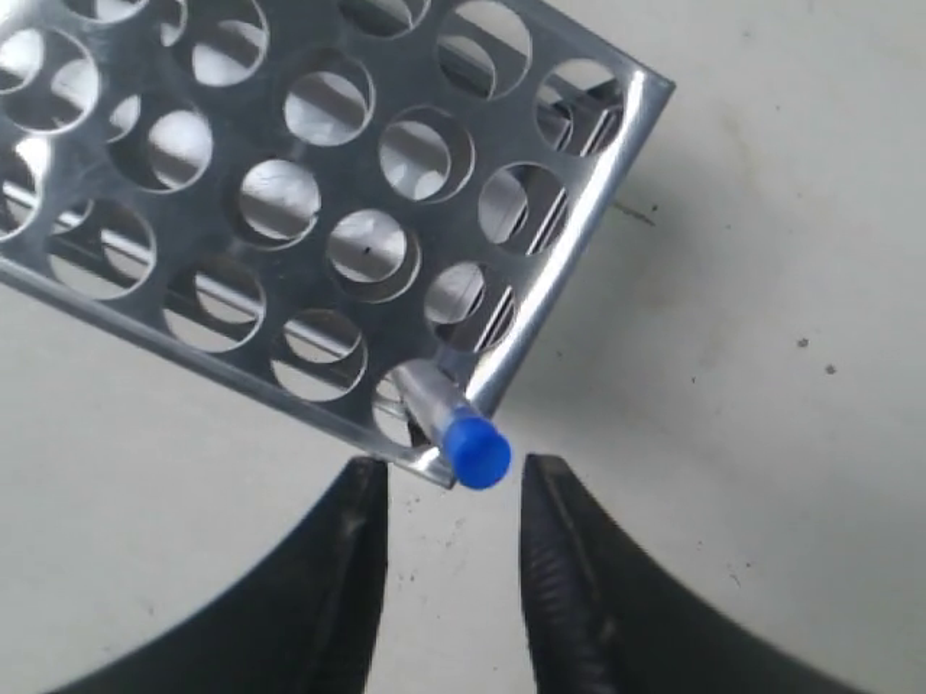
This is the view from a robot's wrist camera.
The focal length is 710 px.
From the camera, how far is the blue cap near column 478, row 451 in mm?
136mm
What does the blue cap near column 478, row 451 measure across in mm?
14mm
